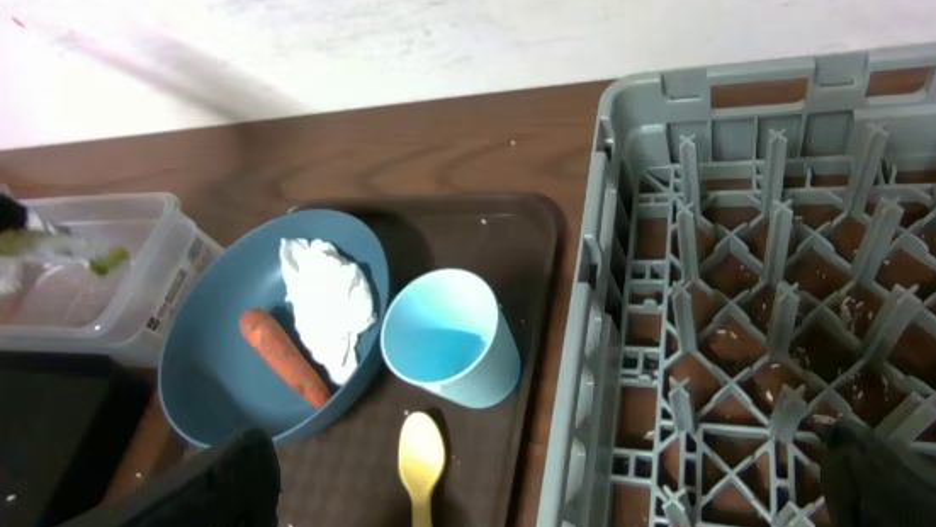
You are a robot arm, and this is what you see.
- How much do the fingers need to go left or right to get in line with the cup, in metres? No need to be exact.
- Left by 0.06 meters
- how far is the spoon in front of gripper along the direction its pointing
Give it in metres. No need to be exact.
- 0.21 meters
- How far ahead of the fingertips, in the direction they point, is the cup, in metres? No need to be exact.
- 0.26 meters
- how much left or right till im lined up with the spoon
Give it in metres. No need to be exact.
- Left by 0.08 meters
